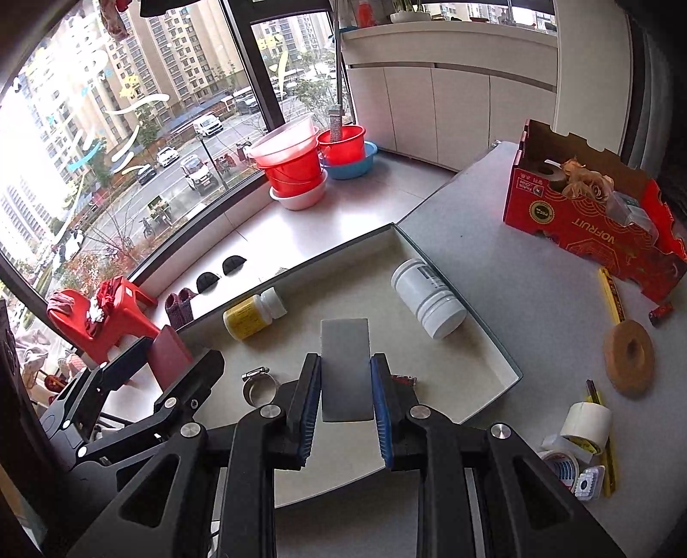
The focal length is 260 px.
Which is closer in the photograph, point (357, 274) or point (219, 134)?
point (357, 274)

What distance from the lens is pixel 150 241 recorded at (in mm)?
1172

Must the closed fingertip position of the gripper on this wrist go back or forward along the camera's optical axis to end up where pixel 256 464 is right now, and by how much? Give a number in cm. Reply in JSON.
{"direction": "back", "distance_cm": 7.5}

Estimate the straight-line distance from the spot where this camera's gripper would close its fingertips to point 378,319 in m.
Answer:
0.129

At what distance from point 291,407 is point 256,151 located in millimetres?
1245

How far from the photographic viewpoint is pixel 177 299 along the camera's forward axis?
3.246 ft

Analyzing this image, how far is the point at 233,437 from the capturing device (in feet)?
0.208

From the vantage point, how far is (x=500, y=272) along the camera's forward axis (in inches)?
10.29

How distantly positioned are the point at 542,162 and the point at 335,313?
46.4 cm

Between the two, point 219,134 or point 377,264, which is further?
point 219,134

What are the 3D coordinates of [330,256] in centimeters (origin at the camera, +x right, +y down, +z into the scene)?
(-1.7, -4.0, 27.8)

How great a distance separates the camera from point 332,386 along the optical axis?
0.116 m

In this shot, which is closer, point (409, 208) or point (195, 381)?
point (195, 381)

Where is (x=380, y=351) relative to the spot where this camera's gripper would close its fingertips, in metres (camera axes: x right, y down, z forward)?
(0.029, 0.016, 0.105)

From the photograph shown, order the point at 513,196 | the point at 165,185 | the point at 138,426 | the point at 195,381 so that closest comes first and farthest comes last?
the point at 138,426
the point at 195,381
the point at 513,196
the point at 165,185

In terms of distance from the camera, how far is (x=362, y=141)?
130.8cm

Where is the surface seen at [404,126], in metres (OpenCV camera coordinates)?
(0.317, -0.914, 1.215)

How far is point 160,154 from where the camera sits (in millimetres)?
1001

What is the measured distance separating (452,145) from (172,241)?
153.1 cm

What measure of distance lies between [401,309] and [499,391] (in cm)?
12.3

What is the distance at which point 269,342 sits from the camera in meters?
0.262

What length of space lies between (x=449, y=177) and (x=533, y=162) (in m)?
1.011

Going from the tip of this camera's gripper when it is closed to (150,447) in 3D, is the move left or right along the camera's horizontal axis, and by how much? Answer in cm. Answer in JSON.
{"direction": "left", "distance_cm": 8.8}

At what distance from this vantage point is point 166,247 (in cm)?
116.5

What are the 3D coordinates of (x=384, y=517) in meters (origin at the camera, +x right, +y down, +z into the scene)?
(0.030, 0.177, 0.152)

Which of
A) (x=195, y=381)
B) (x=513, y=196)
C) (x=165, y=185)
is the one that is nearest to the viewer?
(x=195, y=381)

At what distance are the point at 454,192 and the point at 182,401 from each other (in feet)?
1.323
